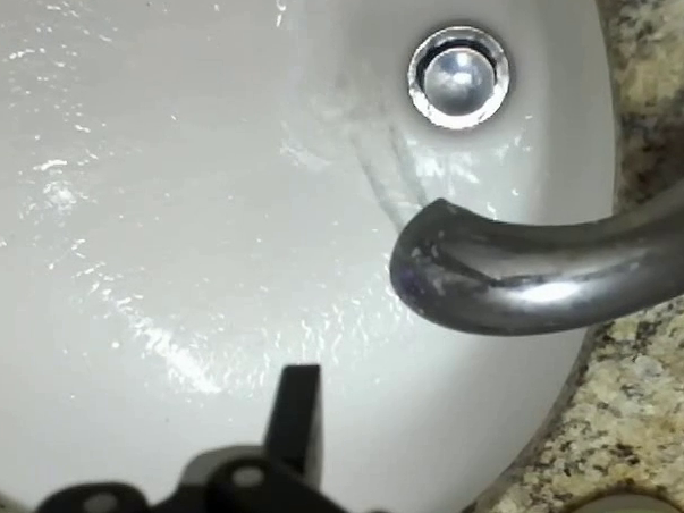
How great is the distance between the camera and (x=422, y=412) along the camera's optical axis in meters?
0.447

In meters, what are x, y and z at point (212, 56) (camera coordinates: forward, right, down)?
(0.426, -0.064, -0.100)

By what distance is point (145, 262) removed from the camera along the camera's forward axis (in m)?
0.459

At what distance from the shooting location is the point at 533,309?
0.759 ft

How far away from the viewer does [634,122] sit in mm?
284

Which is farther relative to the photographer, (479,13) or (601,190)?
(479,13)

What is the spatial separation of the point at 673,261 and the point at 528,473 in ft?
0.534

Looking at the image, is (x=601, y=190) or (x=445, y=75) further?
(x=445, y=75)

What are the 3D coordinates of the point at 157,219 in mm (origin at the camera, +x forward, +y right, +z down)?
(454, -98, -19)

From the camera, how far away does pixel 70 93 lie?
423mm

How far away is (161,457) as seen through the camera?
1.519 ft

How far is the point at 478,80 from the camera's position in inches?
17.09

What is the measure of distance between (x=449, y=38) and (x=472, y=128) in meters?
0.050

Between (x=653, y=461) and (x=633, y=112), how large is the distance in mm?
159

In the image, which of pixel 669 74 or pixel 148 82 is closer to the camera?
pixel 669 74

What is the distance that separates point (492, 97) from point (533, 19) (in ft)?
0.145

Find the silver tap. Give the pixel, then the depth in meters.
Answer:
(533,280), 0.230 meters

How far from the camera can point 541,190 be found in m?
0.443
